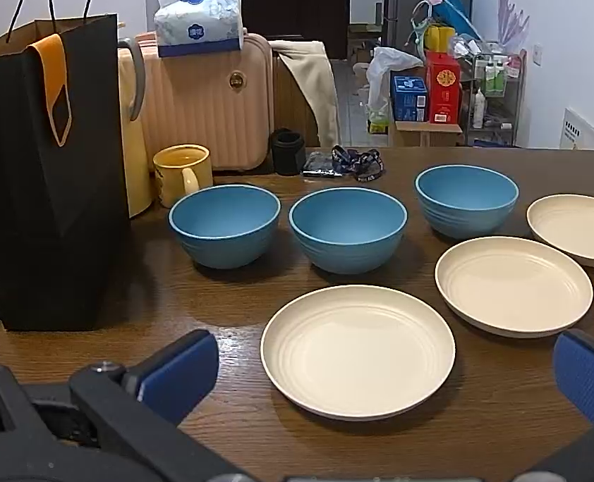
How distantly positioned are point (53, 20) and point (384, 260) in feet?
1.831

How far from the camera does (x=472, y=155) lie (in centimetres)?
101.4

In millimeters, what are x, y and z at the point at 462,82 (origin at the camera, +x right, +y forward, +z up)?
(770, 2325, 753)

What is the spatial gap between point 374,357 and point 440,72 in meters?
1.958

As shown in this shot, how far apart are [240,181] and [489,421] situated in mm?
631

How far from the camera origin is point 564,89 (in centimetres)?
182.2

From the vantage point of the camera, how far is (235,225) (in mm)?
761

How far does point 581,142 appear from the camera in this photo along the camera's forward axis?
168.5 centimetres

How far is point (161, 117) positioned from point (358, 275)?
0.475 meters

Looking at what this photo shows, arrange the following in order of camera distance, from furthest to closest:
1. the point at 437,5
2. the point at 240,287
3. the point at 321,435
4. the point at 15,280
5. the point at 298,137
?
the point at 437,5 → the point at 298,137 → the point at 240,287 → the point at 15,280 → the point at 321,435

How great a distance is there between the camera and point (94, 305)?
621 mm

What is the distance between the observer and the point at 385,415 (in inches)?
17.71

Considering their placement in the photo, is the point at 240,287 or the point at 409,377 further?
the point at 240,287

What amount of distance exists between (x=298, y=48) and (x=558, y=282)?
31.33 inches

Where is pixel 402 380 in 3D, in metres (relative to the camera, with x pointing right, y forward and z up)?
(0.100, 0.499, -0.139)

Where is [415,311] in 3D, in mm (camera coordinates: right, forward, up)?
(129, 569, -78)

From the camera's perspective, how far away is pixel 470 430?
44.8 cm

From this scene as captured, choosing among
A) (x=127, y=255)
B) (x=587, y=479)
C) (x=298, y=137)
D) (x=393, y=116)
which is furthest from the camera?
(x=393, y=116)

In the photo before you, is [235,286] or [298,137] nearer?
[235,286]

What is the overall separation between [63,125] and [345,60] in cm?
475.5

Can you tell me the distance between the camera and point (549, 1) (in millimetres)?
1878

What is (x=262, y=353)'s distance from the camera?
524mm

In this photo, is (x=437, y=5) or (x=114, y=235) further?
(x=437, y=5)
